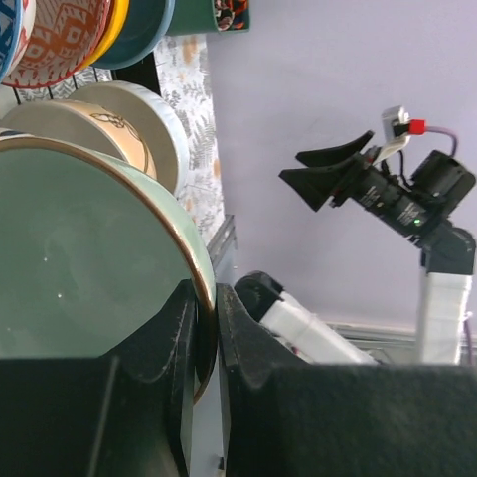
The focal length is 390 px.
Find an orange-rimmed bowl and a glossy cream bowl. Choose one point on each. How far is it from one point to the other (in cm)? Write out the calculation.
Orange-rimmed bowl: pixel (69, 29), depth ≈ 21.8 cm
Glossy cream bowl: pixel (90, 126), depth ≈ 23.0 cm
Difference across the image ≈ 5.3 cm
Depth difference = 23.0 - 21.8 = 1.2 cm
Distance = √(difference across the image² + depth difference²) = √(5.3² + 1.2²) = 5.4 cm
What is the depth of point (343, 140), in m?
0.770
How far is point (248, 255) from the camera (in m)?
0.954
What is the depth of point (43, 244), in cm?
16.4
